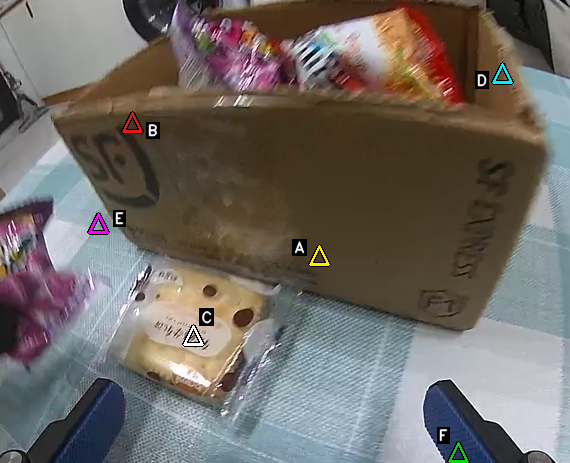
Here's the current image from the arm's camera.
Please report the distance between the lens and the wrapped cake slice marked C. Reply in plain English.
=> 0.158 m, roughly.
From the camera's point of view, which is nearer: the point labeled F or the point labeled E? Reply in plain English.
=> The point labeled F sits closer.
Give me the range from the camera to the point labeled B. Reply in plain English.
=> Approximately 0.132 m.
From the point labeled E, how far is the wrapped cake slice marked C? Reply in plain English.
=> 0.145 m
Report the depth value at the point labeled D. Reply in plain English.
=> Looks like 0.116 m.
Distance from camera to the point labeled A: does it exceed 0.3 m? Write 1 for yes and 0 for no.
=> 0
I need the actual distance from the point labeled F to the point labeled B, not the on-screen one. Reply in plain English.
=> Approximately 0.158 m.
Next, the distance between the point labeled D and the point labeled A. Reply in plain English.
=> They're about 0.109 m apart.
